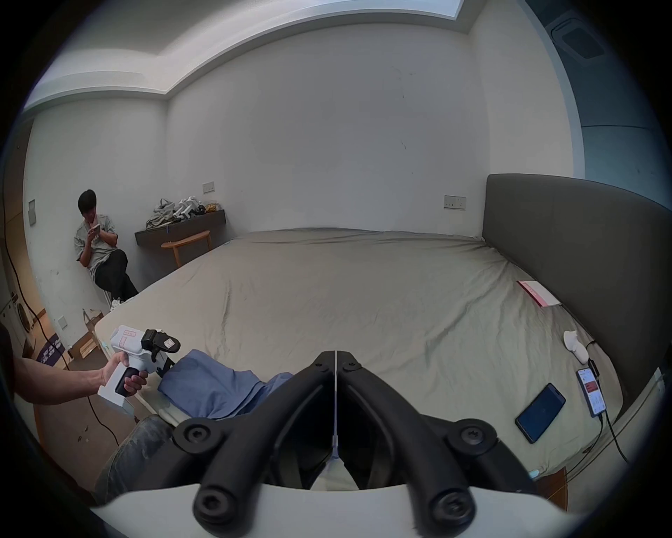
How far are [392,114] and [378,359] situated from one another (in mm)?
1490

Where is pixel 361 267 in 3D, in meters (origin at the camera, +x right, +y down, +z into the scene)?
(0.109, -0.009, 0.872)

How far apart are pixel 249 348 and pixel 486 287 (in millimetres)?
853

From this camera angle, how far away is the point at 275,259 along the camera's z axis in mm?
1017

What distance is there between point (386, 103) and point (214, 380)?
170.3cm

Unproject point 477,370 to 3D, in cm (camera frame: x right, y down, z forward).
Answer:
(31.9, 22.8, 33.6)

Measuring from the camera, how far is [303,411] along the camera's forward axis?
62 mm

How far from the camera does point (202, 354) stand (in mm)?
396

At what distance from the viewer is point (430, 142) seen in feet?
3.634

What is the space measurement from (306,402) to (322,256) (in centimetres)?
96.2

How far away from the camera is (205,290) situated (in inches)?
28.73

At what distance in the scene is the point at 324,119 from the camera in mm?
1192

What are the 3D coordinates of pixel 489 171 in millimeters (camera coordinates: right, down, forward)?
(1126, -719, 1060)

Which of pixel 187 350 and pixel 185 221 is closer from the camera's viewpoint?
pixel 187 350

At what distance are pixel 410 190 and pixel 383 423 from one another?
1.471 metres

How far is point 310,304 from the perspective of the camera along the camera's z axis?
0.626 meters

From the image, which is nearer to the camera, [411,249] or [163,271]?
[411,249]

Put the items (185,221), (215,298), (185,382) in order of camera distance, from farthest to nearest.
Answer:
(185,221)
(215,298)
(185,382)

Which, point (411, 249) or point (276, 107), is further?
point (276, 107)

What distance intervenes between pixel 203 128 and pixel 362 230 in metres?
1.873

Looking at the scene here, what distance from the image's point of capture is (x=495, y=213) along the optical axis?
101.1 cm

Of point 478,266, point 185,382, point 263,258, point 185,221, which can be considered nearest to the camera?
point 185,382

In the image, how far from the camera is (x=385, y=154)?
122.3 cm
